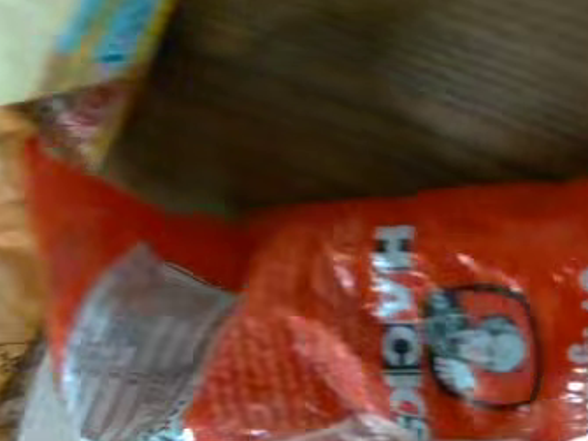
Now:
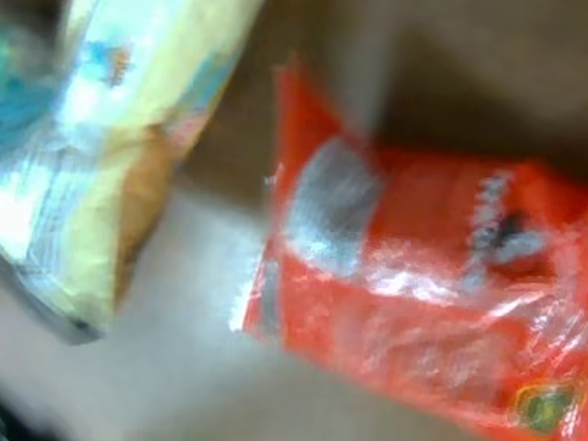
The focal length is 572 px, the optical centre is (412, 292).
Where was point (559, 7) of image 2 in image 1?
out of view
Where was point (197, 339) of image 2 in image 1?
hidden
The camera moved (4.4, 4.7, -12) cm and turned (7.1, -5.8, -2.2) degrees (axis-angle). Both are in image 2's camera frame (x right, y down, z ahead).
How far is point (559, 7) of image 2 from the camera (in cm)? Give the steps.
Same point in image 1: out of view, so can't triangulate
Estimated depth ≈ 17.1 cm
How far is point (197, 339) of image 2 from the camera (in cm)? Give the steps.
Same point in image 1: hidden, so can't triangulate
Estimated depth ≈ 32.3 cm
